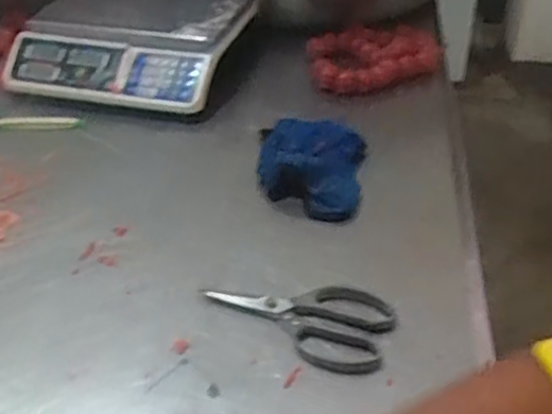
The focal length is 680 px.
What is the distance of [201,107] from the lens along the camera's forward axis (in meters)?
0.996

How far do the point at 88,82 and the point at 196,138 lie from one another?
0.622 ft

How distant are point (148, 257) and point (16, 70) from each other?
466mm

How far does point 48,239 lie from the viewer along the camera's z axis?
779mm

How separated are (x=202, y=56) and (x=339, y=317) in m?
0.490

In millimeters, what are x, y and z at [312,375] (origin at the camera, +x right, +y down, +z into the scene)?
(35, 159, 637)

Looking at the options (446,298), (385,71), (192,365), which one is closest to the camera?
(192,365)

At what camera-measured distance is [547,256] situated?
71.91 inches

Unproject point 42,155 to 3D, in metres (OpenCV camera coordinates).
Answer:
(-0.316, -0.070, 0.921)

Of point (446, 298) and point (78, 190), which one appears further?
point (78, 190)

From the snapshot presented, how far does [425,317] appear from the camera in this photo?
2.272 feet

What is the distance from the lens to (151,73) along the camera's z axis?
3.377 ft

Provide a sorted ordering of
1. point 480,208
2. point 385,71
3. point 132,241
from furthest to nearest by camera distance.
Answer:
point 480,208
point 385,71
point 132,241

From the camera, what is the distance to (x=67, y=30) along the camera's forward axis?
1055mm

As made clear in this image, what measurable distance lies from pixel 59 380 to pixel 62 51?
563 mm

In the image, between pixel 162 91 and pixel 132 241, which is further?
pixel 162 91

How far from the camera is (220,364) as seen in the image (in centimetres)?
65.3

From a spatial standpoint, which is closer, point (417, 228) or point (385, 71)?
point (417, 228)

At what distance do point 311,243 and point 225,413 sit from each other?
0.258 meters

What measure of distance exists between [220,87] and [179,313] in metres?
0.473

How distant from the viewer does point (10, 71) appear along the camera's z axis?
1.049m

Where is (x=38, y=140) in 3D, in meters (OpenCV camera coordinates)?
(-0.335, -0.094, 0.960)

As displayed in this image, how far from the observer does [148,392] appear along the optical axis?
63.2 centimetres
